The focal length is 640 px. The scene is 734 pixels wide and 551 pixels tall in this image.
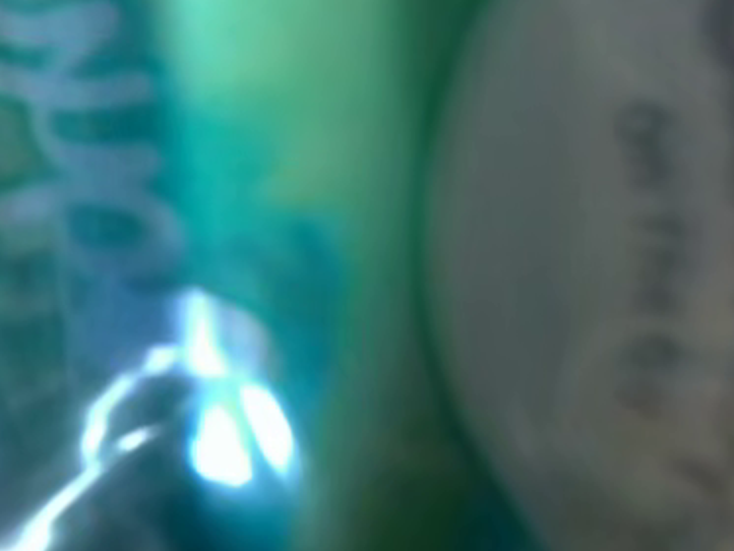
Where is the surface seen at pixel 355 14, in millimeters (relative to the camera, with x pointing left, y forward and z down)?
(2, 90, -37)

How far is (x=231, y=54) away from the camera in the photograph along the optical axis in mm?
92

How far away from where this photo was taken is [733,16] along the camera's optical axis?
0.088m

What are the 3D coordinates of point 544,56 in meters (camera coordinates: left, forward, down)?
(-0.025, 0.090, -0.031)

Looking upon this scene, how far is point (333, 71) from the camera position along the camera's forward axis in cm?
9.2

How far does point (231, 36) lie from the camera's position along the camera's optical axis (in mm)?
92

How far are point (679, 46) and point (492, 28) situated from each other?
1.04 inches

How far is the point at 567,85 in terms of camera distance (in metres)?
0.091

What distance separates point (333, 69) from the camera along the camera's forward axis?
9.2 cm

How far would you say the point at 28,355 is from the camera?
10.6 cm

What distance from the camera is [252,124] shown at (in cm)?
9.5

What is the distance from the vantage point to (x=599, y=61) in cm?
9.0

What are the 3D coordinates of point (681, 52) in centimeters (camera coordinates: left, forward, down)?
(-4.5, 9.0, -3.2)
